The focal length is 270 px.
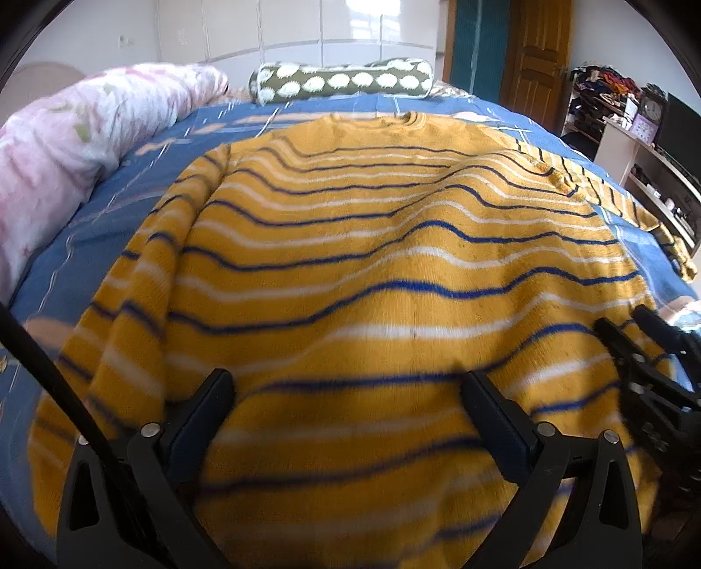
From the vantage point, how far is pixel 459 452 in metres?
0.08

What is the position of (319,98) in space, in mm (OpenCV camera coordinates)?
(-62, -416, 461)

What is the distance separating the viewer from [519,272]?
131 mm

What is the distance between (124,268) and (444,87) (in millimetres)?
1129

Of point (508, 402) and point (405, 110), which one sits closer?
point (508, 402)

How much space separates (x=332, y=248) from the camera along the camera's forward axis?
15.0 centimetres

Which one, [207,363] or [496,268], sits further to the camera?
[496,268]

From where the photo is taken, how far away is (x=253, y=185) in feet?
0.60

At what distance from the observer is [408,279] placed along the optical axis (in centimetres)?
12.1

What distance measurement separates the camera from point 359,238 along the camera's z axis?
0.507 feet

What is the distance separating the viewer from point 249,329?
12.0 cm

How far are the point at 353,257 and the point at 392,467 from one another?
104 millimetres

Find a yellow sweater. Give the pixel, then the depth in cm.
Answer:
(373, 280), 12.5 cm

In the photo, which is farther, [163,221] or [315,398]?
[163,221]

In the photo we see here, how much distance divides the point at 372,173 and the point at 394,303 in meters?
0.13

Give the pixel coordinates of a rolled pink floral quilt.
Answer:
(75, 145)

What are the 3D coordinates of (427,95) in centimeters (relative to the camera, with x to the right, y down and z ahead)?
(19.2, -48.3, 50.3)

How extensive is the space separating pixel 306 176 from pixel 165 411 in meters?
0.19

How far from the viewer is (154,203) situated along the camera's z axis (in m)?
0.22
